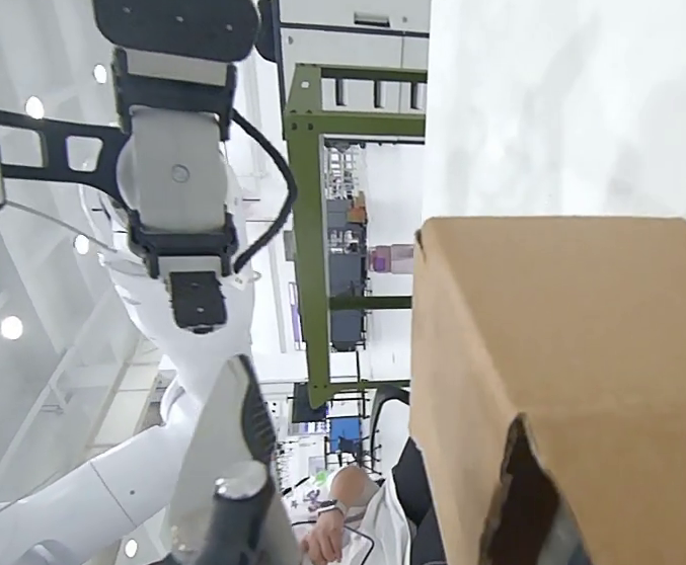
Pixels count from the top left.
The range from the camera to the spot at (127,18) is 20 centimeters.
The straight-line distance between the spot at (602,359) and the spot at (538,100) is 20 centimeters.
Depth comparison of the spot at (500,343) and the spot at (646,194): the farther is the spot at (646,194).
